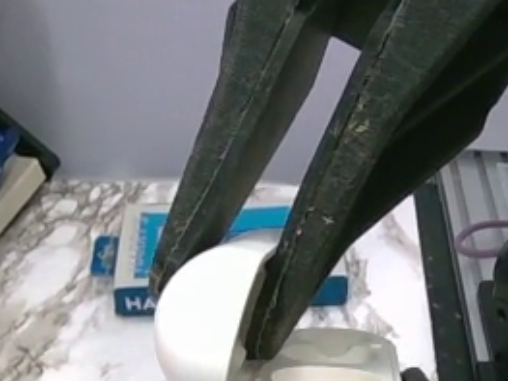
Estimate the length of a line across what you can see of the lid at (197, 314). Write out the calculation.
True size ≈ 1.3 cm
Endpoints: (157, 304), (246, 328)
Size in the image = √((246 − 157)² + (328 − 304)²) = 92 px
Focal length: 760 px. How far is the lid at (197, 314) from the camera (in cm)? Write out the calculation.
Depth = focal length × true size ÷ size in the image = 760 × 1.3 ÷ 92 = 10.7 cm
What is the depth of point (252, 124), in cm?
11.4
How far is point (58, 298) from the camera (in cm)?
63.3
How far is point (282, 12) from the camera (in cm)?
11.0
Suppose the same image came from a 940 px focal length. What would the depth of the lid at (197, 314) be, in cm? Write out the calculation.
Depth = focal length × true size ÷ size in the image = 940 × 1.3 ÷ 92 = 13.3 cm
